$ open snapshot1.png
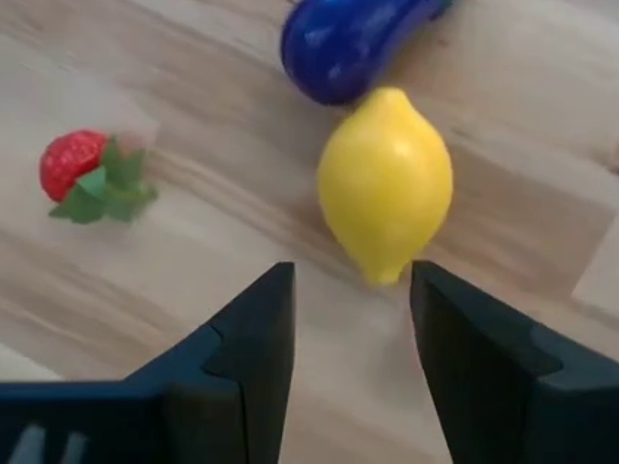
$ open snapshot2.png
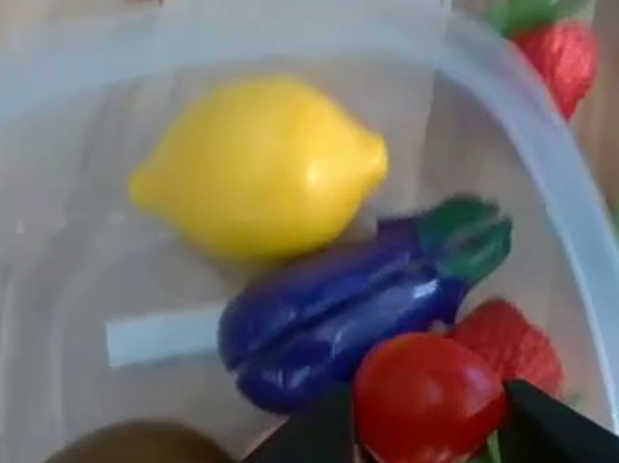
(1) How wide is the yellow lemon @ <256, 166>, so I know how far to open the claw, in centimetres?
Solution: 4 cm.
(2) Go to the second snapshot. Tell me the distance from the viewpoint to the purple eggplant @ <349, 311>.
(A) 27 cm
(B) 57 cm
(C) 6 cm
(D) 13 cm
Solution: D
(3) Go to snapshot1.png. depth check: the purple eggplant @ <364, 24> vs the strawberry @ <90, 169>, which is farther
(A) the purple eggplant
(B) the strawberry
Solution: B
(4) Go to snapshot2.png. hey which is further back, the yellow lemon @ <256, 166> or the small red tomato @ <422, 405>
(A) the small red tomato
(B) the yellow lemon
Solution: B
